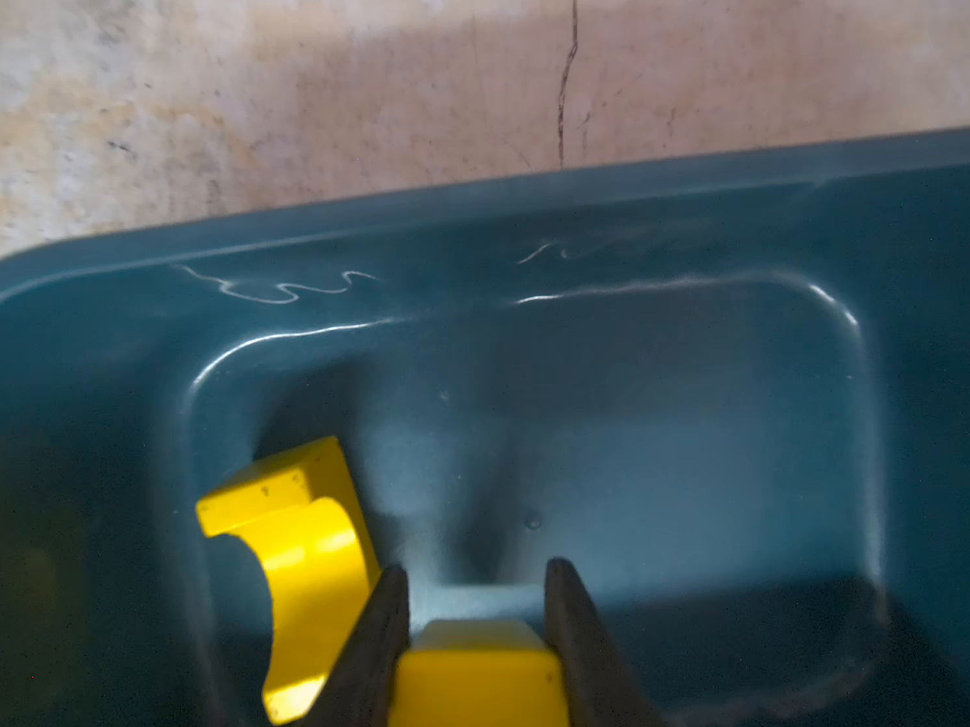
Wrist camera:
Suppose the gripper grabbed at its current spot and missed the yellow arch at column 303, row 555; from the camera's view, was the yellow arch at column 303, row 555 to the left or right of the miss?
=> Left.
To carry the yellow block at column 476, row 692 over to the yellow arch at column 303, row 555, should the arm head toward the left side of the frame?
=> Yes.
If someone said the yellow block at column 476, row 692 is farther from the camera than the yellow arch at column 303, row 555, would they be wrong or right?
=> Wrong.
